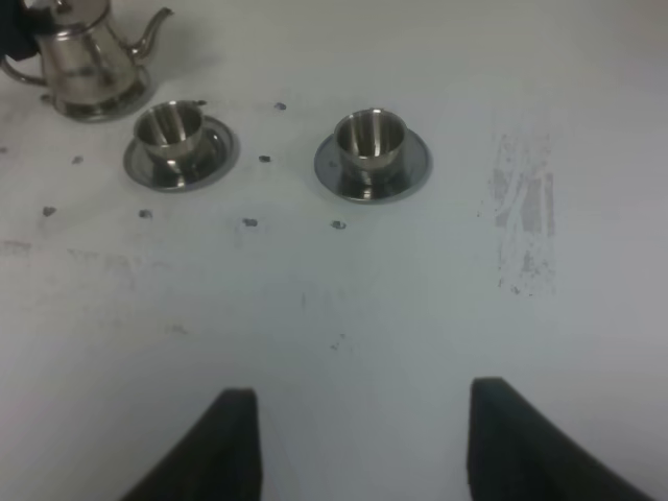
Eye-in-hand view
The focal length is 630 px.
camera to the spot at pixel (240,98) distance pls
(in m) approximately 0.606 meters
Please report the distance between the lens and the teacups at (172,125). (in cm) approximately 53.8 centimeters
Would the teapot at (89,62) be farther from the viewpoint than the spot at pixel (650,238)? yes
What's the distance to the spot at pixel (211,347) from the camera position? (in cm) approximately 42.6 centimeters
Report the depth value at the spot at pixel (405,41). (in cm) approximately 64.6 centimeters
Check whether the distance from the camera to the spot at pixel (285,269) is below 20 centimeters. no
